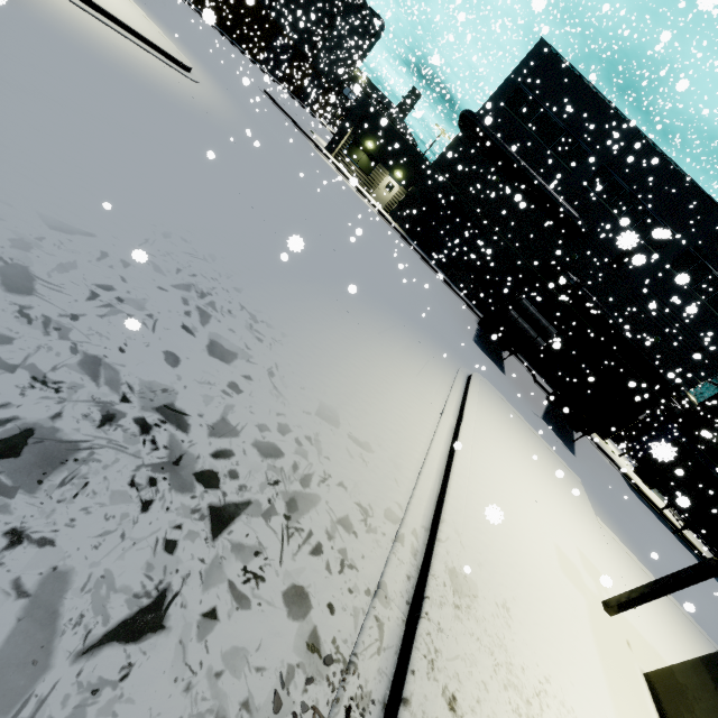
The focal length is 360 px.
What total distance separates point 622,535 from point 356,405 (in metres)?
12.6

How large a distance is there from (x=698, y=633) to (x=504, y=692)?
11.0 metres

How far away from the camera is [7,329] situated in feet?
9.21

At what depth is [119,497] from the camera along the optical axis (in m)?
2.56

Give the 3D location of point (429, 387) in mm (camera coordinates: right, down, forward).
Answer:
(1726, 704, 8836)

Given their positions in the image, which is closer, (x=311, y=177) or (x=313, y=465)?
(x=313, y=465)

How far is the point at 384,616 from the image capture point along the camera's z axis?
3348mm

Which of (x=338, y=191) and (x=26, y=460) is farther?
(x=338, y=191)

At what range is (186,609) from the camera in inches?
94.4

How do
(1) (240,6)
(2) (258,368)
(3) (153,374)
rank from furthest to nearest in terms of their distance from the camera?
(1) (240,6) > (2) (258,368) > (3) (153,374)

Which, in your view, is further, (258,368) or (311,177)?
(311,177)

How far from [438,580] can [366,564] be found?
0.82 m

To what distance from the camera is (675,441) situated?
74.3ft

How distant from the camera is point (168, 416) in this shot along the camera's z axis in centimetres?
328

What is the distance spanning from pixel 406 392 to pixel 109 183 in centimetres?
612

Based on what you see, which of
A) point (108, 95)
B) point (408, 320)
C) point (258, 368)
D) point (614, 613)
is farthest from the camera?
point (408, 320)

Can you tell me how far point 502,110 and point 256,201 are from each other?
82.9 feet

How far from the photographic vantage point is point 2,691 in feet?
5.55

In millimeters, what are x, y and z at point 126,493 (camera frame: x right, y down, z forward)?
(-1692, 974, 2609)

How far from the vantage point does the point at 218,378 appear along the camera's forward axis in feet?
13.2

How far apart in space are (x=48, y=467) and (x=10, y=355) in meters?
0.98

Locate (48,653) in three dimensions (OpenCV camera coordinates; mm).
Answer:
(-1608, 1527, 1861)

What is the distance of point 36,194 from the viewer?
3992 millimetres
